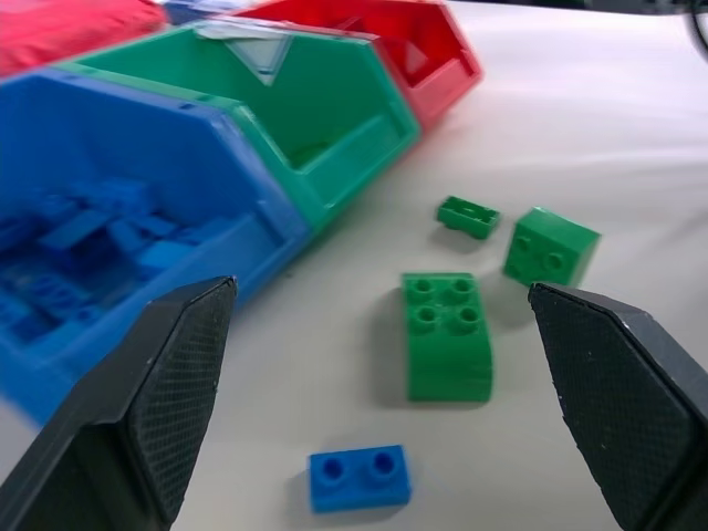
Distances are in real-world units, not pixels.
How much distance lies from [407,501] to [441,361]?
50 millimetres

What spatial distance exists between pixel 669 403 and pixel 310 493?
0.355ft

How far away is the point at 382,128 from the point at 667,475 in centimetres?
23.0

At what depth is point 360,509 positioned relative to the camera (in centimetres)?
14.2

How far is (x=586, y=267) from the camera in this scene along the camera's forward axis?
0.21m

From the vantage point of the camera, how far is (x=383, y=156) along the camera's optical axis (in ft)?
0.84

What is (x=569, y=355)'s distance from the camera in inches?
3.41

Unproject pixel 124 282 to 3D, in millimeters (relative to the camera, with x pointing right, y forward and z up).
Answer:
(-116, 220, -8)

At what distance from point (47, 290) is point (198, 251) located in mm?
98

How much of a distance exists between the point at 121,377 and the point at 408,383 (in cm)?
12.3

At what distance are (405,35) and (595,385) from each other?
1.191 ft

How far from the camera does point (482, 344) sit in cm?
16.6

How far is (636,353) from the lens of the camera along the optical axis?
68 millimetres

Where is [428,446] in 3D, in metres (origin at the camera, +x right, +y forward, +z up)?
(0.027, 0.157, -0.065)

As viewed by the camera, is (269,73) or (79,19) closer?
(269,73)

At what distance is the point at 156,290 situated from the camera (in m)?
0.15

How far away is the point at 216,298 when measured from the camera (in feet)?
0.29

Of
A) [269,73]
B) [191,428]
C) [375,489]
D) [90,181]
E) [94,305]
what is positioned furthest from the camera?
[269,73]

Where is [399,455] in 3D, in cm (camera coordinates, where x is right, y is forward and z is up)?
(1.5, 14.2, -6.2)

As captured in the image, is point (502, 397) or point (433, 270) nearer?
point (502, 397)

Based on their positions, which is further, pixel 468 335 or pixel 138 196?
pixel 138 196

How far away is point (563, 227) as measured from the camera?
20.0 cm

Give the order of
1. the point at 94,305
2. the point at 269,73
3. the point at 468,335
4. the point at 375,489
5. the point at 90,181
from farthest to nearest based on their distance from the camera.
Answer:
the point at 269,73
the point at 90,181
the point at 94,305
the point at 468,335
the point at 375,489
